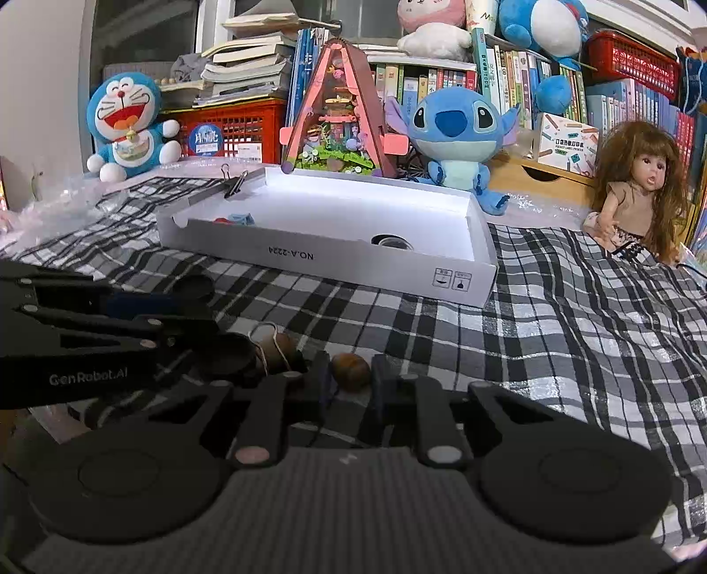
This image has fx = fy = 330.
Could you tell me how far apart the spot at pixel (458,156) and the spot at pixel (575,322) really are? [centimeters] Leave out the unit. 31.3
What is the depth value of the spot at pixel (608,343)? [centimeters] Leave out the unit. 19.3
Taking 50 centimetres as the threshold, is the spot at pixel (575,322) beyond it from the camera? no
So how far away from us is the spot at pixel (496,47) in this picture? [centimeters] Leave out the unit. 46.4
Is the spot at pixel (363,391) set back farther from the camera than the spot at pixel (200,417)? yes
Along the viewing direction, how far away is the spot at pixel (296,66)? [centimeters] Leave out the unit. 53.5
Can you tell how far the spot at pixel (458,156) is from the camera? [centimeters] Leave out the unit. 44.2
